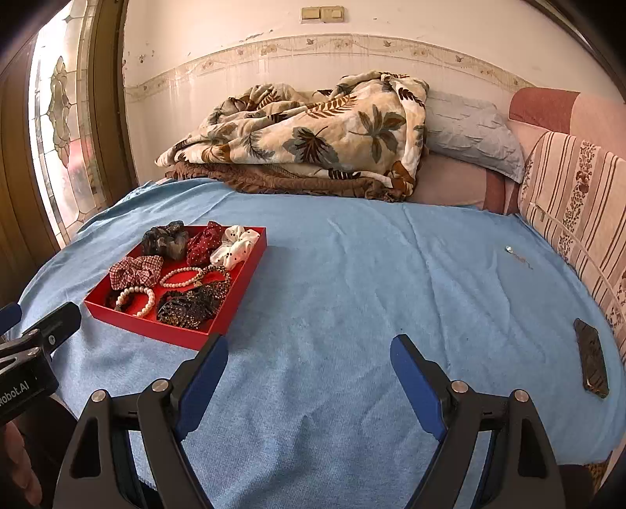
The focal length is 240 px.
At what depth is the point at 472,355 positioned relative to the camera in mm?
224

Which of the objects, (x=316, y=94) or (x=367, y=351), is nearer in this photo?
(x=367, y=351)

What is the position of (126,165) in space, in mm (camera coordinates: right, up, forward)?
(-986, 572, 925)

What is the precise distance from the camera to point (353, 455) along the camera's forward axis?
15.3 centimetres

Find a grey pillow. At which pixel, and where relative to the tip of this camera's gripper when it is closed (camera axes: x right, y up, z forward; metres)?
[469,129], offset (0.460, 0.444, 0.360)

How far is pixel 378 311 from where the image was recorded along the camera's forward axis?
29.7 cm

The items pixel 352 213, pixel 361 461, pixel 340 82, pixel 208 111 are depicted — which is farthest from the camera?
pixel 208 111

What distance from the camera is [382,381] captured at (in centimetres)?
21.3

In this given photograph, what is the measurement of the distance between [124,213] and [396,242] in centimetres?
79.5

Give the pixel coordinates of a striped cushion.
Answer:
(579, 203)

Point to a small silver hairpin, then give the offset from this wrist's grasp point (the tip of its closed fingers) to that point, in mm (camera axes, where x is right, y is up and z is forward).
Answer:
[509,249], offset (450, 85, 272)

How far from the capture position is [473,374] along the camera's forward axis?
20.3 centimetres

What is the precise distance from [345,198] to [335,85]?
1.742 feet

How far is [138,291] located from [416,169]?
0.68 metres

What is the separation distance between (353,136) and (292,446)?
628 millimetres

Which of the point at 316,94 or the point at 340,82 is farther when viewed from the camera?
the point at 316,94

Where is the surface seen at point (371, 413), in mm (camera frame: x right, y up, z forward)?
(56, -128, 185)

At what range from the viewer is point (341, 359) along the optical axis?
0.782 ft

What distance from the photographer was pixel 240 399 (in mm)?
197

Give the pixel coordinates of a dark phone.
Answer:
[592,356]

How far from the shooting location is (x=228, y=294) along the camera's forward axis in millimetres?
267
